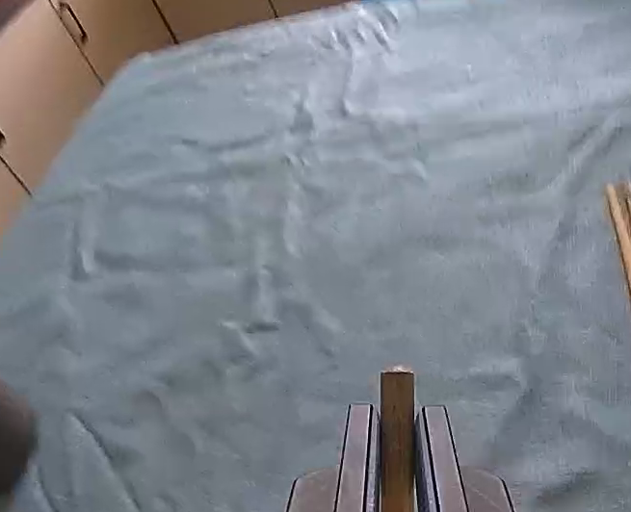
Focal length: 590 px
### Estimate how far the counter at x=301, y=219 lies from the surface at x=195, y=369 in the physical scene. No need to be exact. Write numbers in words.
Five inches.

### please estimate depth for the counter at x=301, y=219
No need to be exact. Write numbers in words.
Fifteen inches.

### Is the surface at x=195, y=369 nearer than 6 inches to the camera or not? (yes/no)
No.

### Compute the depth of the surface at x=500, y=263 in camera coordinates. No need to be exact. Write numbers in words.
Twelve inches.

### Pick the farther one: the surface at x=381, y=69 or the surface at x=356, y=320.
The surface at x=381, y=69.

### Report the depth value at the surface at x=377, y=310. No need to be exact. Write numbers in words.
Twelve inches.

